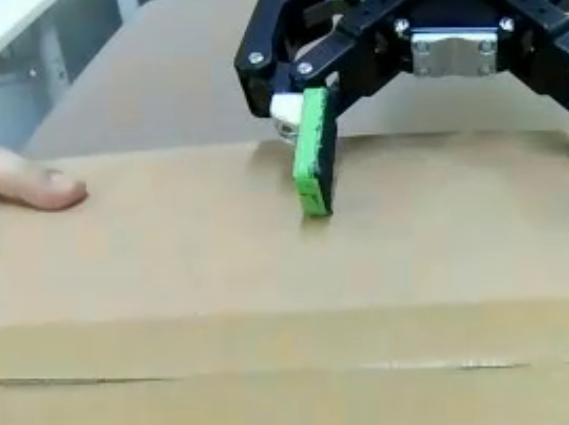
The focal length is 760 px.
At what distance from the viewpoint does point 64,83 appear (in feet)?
3.748

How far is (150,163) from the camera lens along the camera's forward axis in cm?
30.3

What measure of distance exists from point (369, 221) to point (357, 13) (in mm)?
78

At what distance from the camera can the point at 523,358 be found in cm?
17.9

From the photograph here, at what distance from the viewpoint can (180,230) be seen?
0.259m

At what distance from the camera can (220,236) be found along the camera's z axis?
0.250 m

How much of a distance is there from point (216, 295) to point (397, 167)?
0.088 meters

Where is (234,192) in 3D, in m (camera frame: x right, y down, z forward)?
(-0.018, -0.007, 0.274)

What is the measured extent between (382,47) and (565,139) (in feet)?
0.251

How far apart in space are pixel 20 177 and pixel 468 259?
17.9cm

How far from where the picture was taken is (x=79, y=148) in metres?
0.559

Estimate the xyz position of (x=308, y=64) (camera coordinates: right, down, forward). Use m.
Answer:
(0.007, -0.051, 0.261)

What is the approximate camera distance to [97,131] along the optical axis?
574mm

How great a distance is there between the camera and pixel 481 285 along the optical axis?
205 millimetres

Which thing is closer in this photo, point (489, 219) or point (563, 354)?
point (563, 354)

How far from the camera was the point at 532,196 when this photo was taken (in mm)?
239

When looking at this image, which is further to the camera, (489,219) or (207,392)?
(489,219)

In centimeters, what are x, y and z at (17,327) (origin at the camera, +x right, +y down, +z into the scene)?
(-8.5, 3.3, 23.0)

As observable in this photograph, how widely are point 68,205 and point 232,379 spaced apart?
0.416 feet

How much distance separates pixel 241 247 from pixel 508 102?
31.8 cm

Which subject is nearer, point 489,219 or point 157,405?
point 157,405
